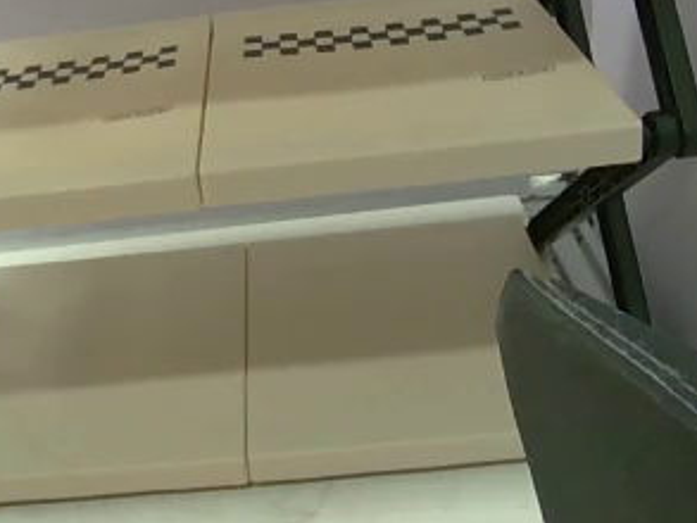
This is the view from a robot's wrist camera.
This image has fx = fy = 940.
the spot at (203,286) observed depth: 0.742 m
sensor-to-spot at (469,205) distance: 0.813 m
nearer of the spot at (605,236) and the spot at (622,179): the spot at (622,179)
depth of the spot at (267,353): 0.674 m
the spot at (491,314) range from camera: 0.695 m
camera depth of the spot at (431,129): 0.502 m
